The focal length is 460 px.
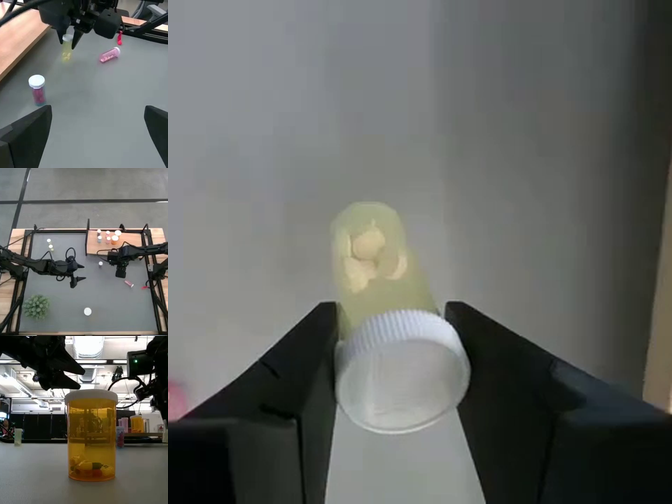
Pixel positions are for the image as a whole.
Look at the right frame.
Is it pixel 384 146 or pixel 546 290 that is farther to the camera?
pixel 546 290

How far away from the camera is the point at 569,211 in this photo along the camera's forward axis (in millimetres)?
170

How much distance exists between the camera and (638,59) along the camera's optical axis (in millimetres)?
155

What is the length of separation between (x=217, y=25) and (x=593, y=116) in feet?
0.40

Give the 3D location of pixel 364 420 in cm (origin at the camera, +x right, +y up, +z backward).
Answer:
(-1.1, -3.3, -8.9)

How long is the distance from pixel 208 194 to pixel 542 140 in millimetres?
111

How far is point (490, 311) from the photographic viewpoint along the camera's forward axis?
7.00 inches

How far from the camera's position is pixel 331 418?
0.09 m

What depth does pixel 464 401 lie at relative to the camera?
100 mm

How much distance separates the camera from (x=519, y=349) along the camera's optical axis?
3.30 inches

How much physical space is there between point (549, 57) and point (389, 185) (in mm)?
63

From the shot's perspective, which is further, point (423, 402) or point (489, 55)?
point (489, 55)

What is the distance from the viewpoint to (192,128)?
12.9cm

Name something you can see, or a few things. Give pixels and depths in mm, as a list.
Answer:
- yellow-green bottle (384, 322): 85 mm

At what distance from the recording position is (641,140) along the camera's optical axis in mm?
166

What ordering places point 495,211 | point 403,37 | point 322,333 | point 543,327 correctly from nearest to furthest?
point 322,333 < point 403,37 < point 495,211 < point 543,327

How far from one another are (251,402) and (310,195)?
95 millimetres

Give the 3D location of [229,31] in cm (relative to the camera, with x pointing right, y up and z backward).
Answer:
(-5.4, 6.3, -12.2)
